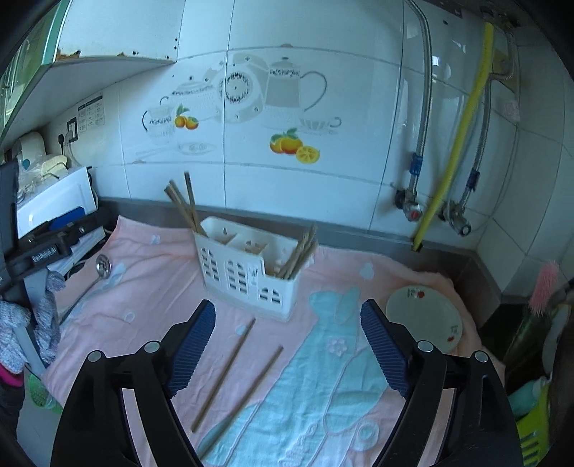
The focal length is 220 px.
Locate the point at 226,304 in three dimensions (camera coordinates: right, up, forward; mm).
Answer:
(-117, -119, 414)

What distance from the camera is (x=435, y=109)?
0.957 ft

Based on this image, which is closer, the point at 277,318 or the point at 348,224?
the point at 277,318

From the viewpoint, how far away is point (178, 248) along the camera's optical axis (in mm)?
506

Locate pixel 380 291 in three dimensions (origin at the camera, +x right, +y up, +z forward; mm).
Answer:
(212, -105, 461)

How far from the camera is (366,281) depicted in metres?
0.487

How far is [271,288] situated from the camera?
1.166 ft

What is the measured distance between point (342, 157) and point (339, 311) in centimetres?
30.4

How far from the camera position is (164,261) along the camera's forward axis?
0.489 meters

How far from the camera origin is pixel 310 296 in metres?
0.452

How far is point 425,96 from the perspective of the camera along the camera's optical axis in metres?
0.256

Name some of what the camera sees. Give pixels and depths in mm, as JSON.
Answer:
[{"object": "metal ladle", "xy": [102, 268], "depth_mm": 413}, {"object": "white slotted utensil holder", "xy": [244, 266], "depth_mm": 345}, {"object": "yellow hose", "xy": [448, 172], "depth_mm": 328}, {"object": "small plate", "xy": [424, 319], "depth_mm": 389}]

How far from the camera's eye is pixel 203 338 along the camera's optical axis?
0.313 feet

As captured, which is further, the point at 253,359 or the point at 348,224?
the point at 348,224

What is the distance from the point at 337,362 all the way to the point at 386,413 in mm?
129

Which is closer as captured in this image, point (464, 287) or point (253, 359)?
point (253, 359)

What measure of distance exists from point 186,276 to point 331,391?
0.378 m

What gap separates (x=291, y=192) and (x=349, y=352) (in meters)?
0.333
